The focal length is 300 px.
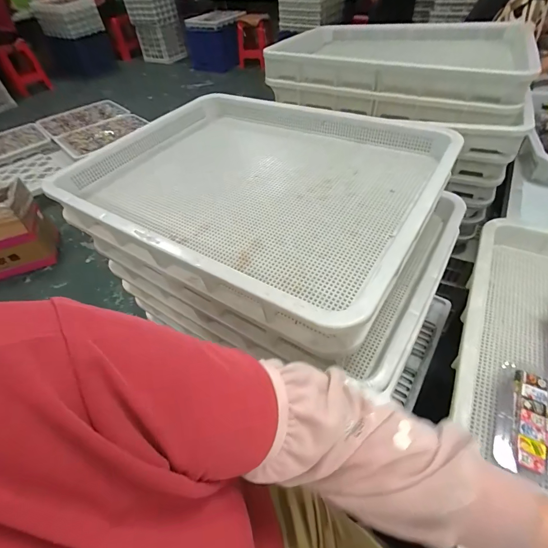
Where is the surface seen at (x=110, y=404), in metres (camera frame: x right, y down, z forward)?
(-0.073, 0.058, 0.136)

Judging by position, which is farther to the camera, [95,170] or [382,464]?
[95,170]

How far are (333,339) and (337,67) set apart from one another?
26.73 inches

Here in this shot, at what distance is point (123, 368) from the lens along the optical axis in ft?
0.478

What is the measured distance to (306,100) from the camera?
822 mm

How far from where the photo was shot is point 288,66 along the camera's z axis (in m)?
0.795

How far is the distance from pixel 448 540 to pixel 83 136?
8.278 feet

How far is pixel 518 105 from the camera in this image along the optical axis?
65.2 centimetres

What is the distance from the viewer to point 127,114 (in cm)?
223.2

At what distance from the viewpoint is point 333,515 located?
1.334 feet

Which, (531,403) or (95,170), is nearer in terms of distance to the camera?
(531,403)

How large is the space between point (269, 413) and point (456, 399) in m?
0.297

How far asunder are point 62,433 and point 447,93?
0.883 metres

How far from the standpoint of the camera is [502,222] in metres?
0.589

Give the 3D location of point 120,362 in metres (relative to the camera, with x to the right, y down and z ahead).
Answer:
(-0.073, 0.043, 0.146)

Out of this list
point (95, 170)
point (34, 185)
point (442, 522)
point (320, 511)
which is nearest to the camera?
point (442, 522)

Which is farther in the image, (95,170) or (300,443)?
(95,170)

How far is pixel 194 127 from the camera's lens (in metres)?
0.764

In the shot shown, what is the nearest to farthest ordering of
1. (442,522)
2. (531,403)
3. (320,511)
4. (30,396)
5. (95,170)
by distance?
(30,396) < (442,522) < (531,403) < (320,511) < (95,170)

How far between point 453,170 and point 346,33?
62.1 centimetres

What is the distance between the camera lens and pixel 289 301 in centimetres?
32.9

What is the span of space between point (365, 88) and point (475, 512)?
82.1cm

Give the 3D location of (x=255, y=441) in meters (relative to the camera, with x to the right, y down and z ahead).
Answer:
(-0.013, 0.114, 0.205)
